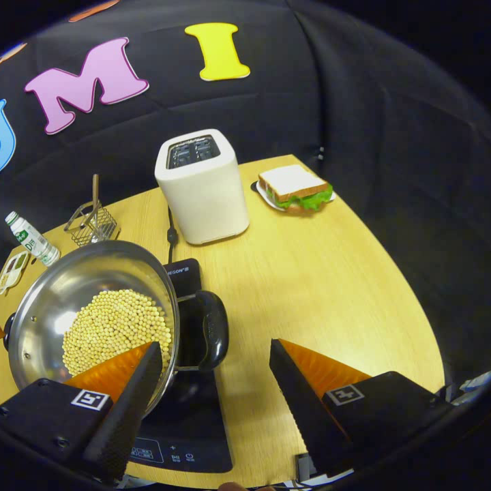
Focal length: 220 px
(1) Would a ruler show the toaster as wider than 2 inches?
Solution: yes
